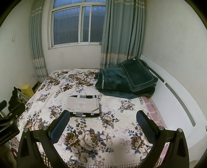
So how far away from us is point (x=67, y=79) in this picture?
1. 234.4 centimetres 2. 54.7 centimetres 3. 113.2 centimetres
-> 3
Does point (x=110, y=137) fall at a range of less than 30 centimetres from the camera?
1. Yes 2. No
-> 2
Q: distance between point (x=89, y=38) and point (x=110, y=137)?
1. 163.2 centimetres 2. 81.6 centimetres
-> 1
